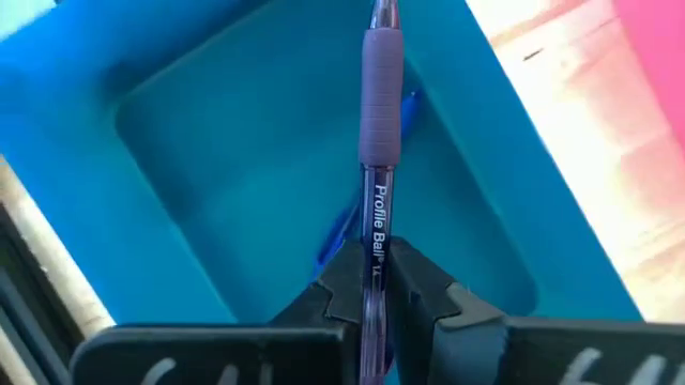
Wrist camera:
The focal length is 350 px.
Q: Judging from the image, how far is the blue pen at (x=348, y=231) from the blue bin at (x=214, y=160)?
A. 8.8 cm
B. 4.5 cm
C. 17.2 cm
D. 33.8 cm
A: A.
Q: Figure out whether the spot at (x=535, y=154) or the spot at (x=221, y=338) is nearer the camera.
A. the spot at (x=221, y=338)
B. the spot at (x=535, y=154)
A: A.
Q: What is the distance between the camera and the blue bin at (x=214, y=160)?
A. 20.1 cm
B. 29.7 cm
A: A.
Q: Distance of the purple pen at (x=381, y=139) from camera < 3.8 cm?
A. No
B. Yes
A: A.
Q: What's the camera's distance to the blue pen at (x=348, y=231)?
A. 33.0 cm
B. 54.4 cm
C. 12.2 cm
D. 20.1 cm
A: D.
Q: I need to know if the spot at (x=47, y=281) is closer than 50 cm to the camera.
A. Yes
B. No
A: A.
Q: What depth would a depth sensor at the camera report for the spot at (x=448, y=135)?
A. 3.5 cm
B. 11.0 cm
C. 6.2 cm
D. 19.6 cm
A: D.
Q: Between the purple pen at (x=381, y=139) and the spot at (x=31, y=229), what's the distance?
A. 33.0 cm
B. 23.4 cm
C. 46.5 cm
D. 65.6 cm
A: B.
